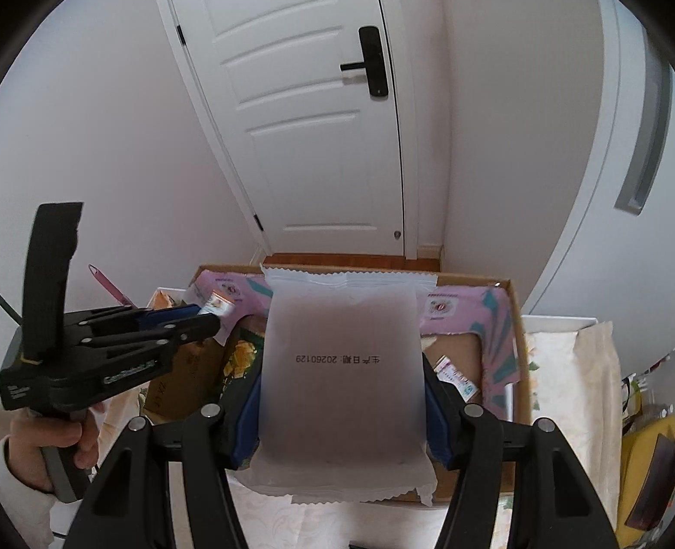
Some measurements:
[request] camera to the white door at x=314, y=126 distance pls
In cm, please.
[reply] 89.6 cm from the camera.
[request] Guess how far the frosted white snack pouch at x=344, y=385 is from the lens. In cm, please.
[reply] It's about 7.9 cm away.
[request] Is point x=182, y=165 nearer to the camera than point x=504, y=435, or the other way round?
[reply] point x=504, y=435
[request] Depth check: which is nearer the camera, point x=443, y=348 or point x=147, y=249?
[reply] Should be point x=443, y=348.
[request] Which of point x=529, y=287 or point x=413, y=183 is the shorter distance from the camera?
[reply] That would be point x=529, y=287.
